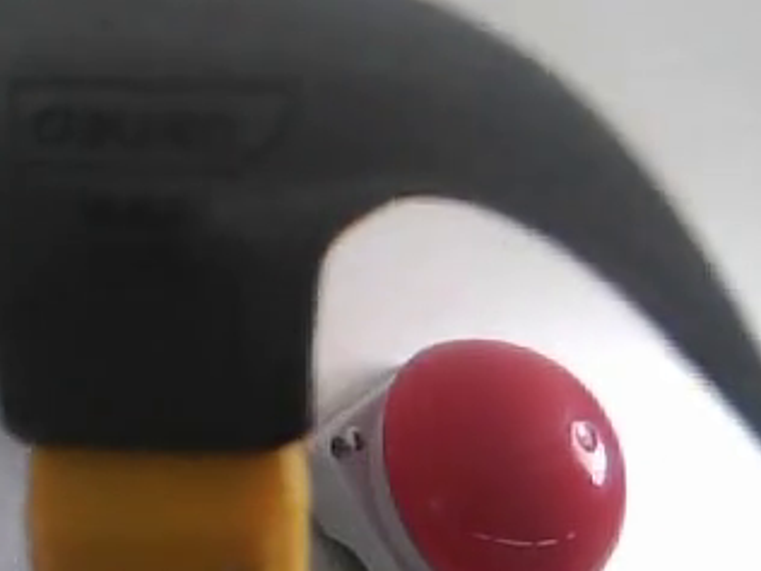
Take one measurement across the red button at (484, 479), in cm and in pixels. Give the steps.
Actual span ≈ 7.0 cm
Edges: (388, 479), (624, 479)
Span in the image = 624 - 388 = 236 px
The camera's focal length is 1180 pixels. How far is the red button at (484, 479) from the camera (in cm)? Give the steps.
Distance from the camera = focal length · actual span / span in the image = 1180 · 7.0 / 236 = 35.0 cm
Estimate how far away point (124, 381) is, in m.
0.096
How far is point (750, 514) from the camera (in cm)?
51.7
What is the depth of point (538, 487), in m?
0.341
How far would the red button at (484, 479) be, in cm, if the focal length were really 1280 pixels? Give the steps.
Distance from the camera = focal length · actual span / span in the image = 1280 · 7.0 / 236 = 38.0 cm
